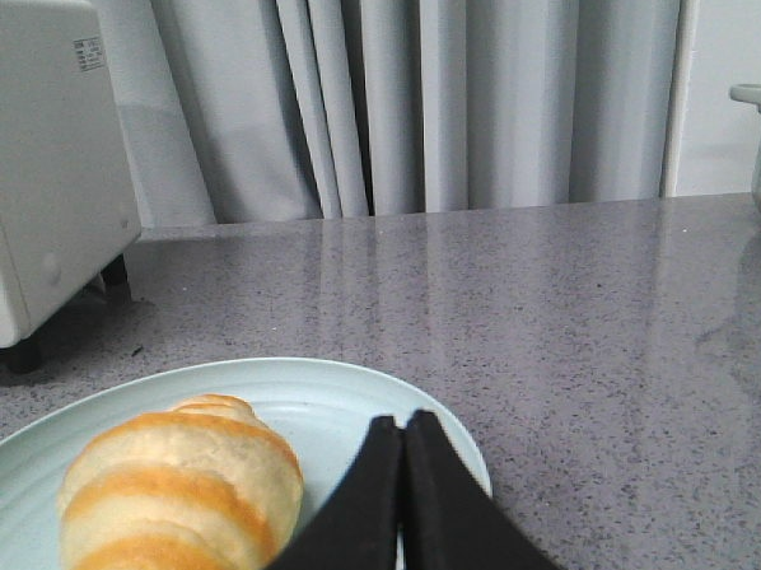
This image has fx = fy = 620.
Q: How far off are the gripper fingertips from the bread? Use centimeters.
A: That's about 12.0 centimetres.
